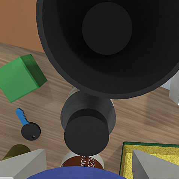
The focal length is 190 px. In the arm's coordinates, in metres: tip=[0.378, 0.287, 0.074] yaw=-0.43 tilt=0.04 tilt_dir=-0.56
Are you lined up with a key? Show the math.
Key: at (28, 127)
Spot straight below the gripper: (91, 113)
Offset right in the image ≈ -0.073 m
Offset up in the image ≈ -0.015 m
Image right, in the arm's axes = (cos(yaw), sin(yaw)) = (cos(-0.43), sin(-0.43)) = (0.909, -0.417)
Image up, in the arm's axes = (-sin(yaw), cos(yaw)) = (0.417, 0.909)
Move = offset right × image right + offset up × image up = -0.073 × (0.909, -0.417) + (-0.015) × (0.417, 0.909) = (-0.073, 0.017) m
Goal = tip + move = (0.378, 0.287) + (-0.073, 0.017) = (0.305, 0.304) m
Distance to move = √((-0.073)² + 0.017²) = 0.075 m
Lined up (within 0.02 m)? 0.075 ≥ 0.02, so no
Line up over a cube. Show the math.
Cube: at (19, 77)
Spot straight below the gripper: (91, 113)
Offset right in the image ≈ -0.065 m
Offset up in the image ≈ 0.049 m
Image right, in the arm's axes = (cos(yaw), sin(yaw)) = (cos(-0.43), sin(-0.43)) = (0.909, -0.417)
Image up, in the arm's axes = (-sin(yaw), cos(yaw)) = (0.417, 0.909)
Move = offset right × image right + offset up × image up = -0.065 × (0.909, -0.417) + 0.049 × (0.417, 0.909) = (-0.039, 0.072) m
Goal = tip + move = (0.378, 0.287) + (-0.039, 0.072) = (0.339, 0.359) m
Distance to move = √((-0.039)² + 0.072²) = 0.082 m
Lined up already (within 0.02 m)? 0.082 ≥ 0.02, so no
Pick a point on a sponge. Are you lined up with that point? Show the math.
Sponge: at (161, 151)
Spot straight below the gripper: (91, 113)
Offset right in the image ≈ 0.080 m
Offset up in the image ≈ -0.039 m
Image right, in the arm's axes = (cos(yaw), sin(yaw)) = (cos(-0.43), sin(-0.43)) = (0.909, -0.417)
Image up, in the arm's axes = (-sin(yaw), cos(yaw)) = (0.417, 0.909)
Move = offset right × image right + offset up × image up = 0.080 × (0.909, -0.417) + (-0.039) × (0.417, 0.909) = (0.056, -0.069) m
Goal = tip + move = (0.378, 0.287) + (0.056, -0.069) = (0.434, 0.218) m
Distance to move = √(0.056² + (-0.069)²) = 0.089 m
Lined up (within 0.02 m)? 0.089 ≥ 0.02, so no
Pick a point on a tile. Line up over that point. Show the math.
Tile: at (6, 22)
Spot straight below the gripper: (91, 113)
Offset right in the image ≈ -0.082 m
Offset up in the image ≈ 0.099 m
Image right, in the arm's axes = (cos(yaw), sin(yaw)) = (cos(-0.43), sin(-0.43)) = (0.909, -0.417)
Image up, in the arm's axes = (-sin(yaw), cos(yaw)) = (0.417, 0.909)
Move = offset right × image right + offset up × image up = -0.082 × (0.909, -0.417) + 0.099 × (0.417, 0.909) = (-0.033, 0.124) m
Goal = tip + move = (0.378, 0.287) + (-0.033, 0.124) = (0.345, 0.411) m
Distance to move = √((-0.033)² + 0.124²) = 0.128 m
Lined up already (within 0.02 m)? 0.128 ≥ 0.02, so no
